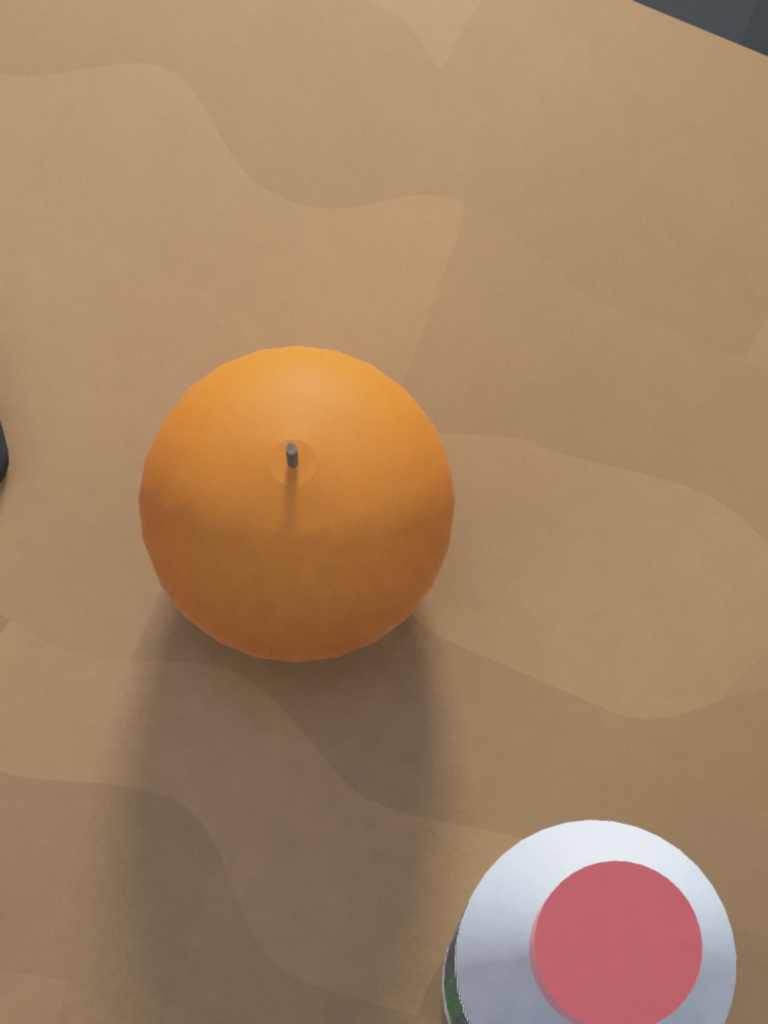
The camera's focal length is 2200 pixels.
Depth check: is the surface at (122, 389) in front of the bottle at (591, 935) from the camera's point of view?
No.
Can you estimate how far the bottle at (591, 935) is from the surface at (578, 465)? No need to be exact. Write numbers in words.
Eighteen centimetres.
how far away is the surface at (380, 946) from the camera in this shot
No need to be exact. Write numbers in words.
Fifty-one centimetres.
